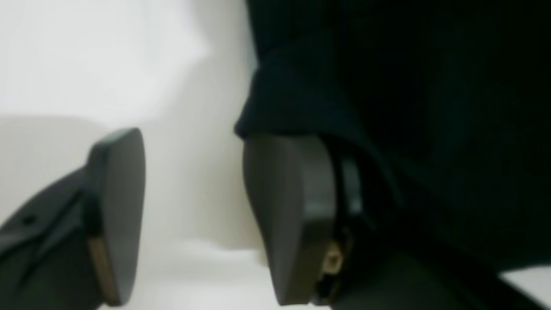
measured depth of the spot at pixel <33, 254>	6.8 cm.
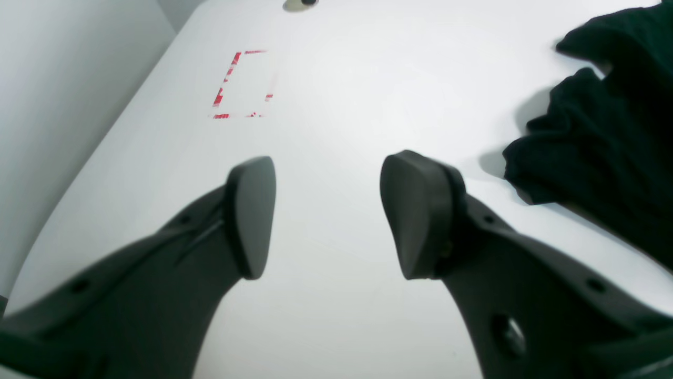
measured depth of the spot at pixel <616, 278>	20.1 cm.
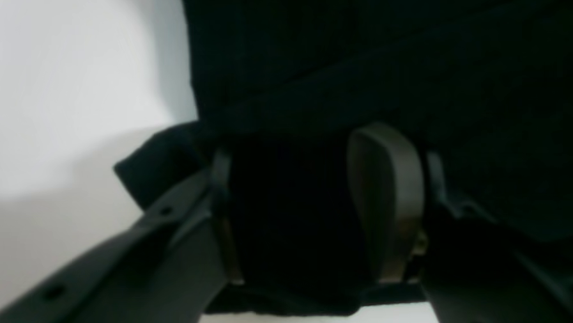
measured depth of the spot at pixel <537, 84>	11.0 cm.
